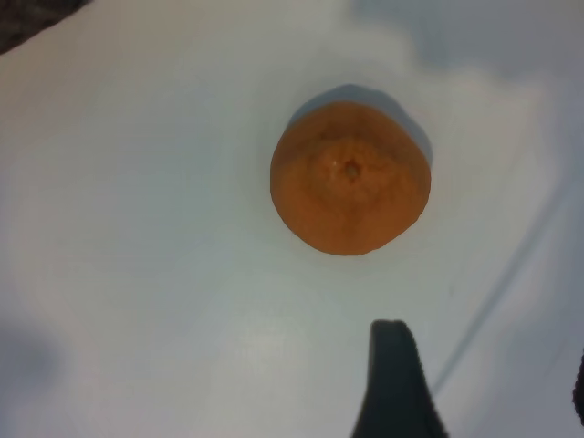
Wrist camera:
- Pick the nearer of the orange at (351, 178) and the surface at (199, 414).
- The orange at (351, 178)
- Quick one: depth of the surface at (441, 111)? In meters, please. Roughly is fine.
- Around 0.31 m
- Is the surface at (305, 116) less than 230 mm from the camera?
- No
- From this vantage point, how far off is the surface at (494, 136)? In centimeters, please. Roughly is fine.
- Around 31 cm
